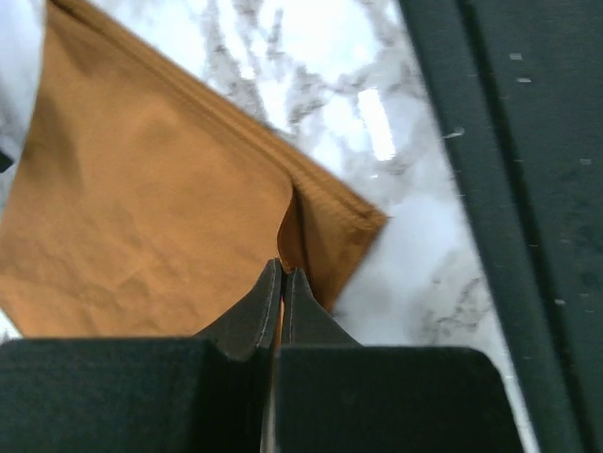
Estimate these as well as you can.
[INFO] the spot at pixel <25, 375> z-depth: 31 millimetres.
[INFO] the spot at pixel <25, 375> to the spot at pixel <552, 25> dist: 166 millimetres.
[INFO] estimated depth of the spot at pixel <495, 67>: 135 millimetres.
